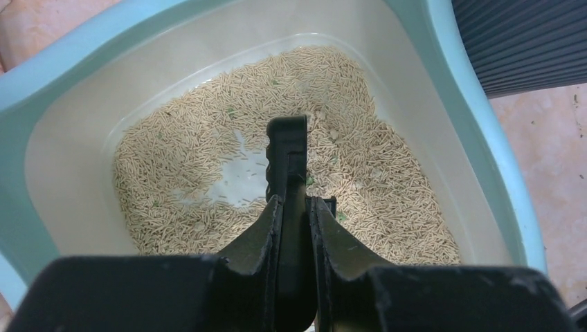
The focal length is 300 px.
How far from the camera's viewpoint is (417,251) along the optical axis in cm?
32.5

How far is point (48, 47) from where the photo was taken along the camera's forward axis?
14.1 cm

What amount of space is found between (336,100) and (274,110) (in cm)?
6.6

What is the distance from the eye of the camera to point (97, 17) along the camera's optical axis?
139mm

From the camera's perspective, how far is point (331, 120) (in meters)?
0.314

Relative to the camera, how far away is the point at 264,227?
0.346 ft

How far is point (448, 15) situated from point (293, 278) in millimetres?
153

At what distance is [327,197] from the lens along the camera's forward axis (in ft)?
1.044

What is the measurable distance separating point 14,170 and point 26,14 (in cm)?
18.6

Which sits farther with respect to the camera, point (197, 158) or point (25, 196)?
point (197, 158)

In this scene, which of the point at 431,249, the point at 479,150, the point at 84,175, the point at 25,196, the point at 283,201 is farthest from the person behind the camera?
the point at 431,249

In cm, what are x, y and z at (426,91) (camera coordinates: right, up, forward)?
(10.4, 6.1, 24.2)

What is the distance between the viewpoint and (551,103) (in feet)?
1.138

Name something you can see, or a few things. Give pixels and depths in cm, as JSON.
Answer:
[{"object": "scoop", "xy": [287, 148], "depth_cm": 18.8}, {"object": "litter", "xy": [387, 187], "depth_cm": 31.7}]

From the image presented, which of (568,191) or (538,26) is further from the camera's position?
(568,191)

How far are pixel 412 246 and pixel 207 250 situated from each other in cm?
21.9

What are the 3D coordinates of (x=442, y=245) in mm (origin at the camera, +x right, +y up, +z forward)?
(156, -86, 322)

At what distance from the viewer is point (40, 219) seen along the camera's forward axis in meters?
0.208
